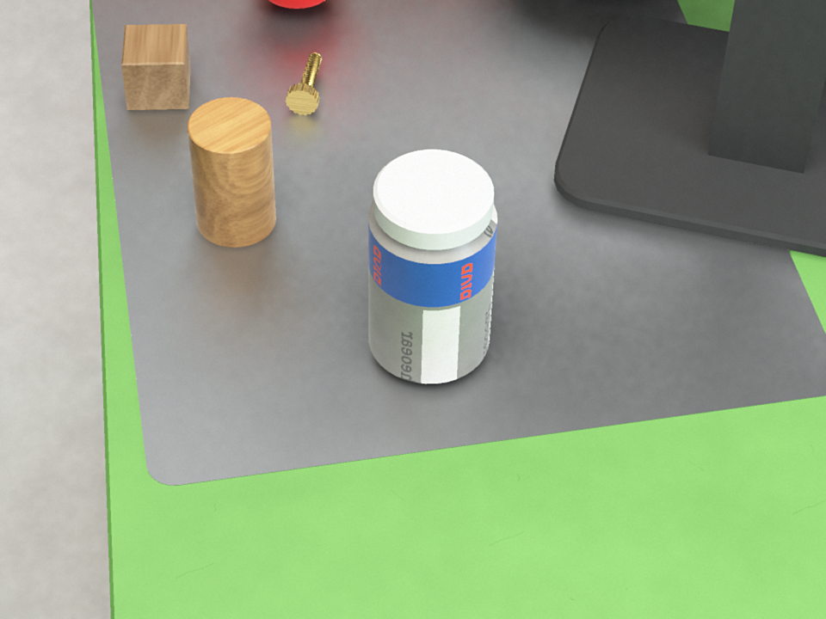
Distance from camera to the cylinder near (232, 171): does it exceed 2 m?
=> no
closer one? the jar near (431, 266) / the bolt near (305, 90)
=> the jar
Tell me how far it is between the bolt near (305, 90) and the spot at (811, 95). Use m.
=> 0.289 m
